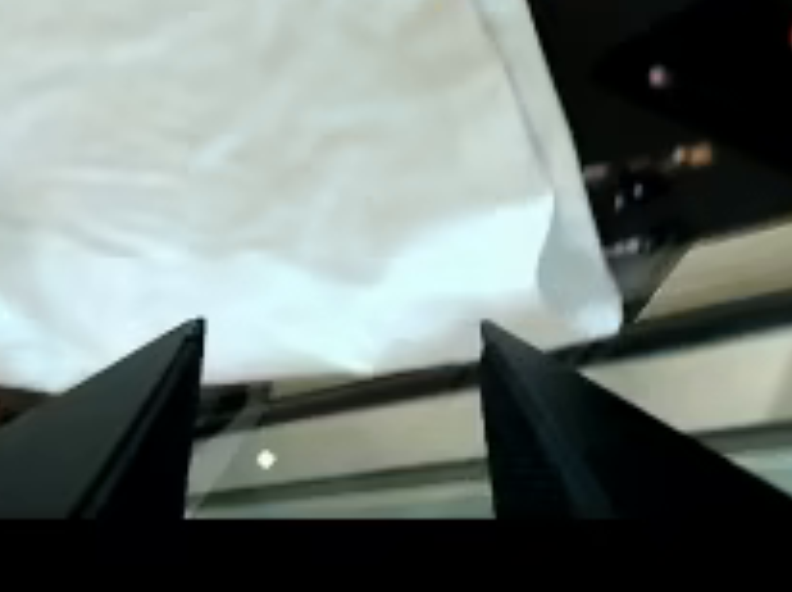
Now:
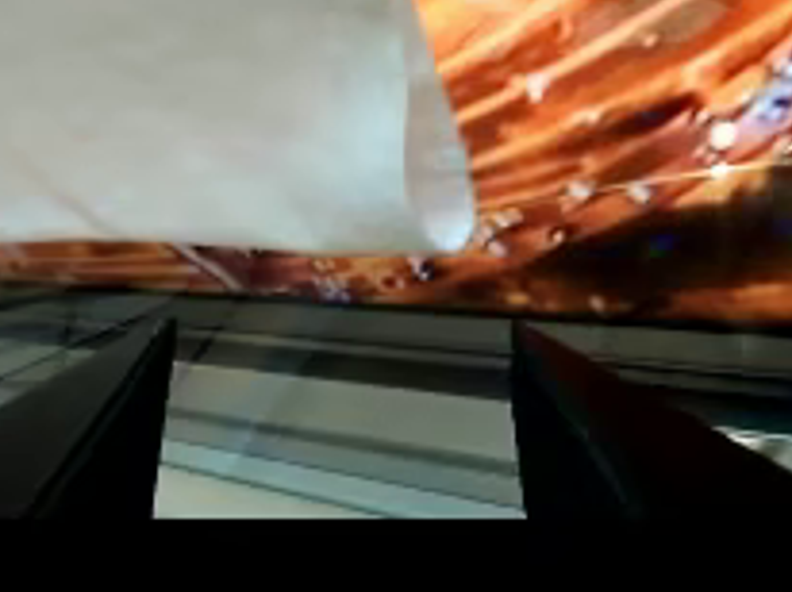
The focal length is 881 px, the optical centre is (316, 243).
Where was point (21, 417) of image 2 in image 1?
on the gripper
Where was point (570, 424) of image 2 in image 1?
on the gripper
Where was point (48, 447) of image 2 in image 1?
on the gripper
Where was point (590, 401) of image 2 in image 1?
on the gripper
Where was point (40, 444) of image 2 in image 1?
on the gripper
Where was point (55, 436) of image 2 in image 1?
on the gripper
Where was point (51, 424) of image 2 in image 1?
on the gripper
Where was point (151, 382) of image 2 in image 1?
on the gripper
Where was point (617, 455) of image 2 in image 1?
on the gripper
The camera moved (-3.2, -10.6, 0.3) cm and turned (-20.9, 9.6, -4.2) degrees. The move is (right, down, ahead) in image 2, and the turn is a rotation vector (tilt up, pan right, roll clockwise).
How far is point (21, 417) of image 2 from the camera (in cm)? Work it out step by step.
Match in image 1: it moves with the camera, so can't triangulate
Depth by eye ≈ 12.1 cm
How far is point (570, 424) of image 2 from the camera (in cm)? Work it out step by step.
Match in image 1: it moves with the camera, so can't triangulate
Depth by eye ≈ 13.3 cm
